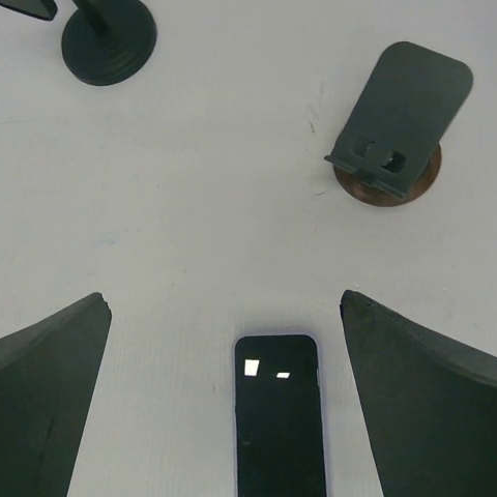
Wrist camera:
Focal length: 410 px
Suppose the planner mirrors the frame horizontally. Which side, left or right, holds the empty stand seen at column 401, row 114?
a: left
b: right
a
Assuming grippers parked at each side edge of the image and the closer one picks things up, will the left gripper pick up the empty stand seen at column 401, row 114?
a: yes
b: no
b
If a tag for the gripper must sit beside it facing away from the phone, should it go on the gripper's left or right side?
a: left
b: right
a
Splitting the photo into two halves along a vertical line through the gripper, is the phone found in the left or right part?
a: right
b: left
a
